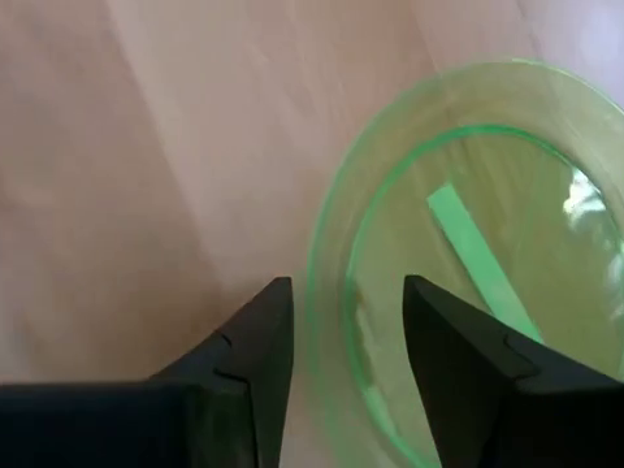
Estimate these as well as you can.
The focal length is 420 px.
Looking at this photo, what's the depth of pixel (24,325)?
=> Close to 0.098 m.
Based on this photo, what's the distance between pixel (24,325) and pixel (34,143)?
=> Estimated: 0.044 m.
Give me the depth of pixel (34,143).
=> 0.103 m.
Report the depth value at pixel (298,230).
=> That's 0.125 m.
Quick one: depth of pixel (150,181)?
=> 0.112 m or so.
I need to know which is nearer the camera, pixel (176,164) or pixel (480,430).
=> Should be pixel (480,430).
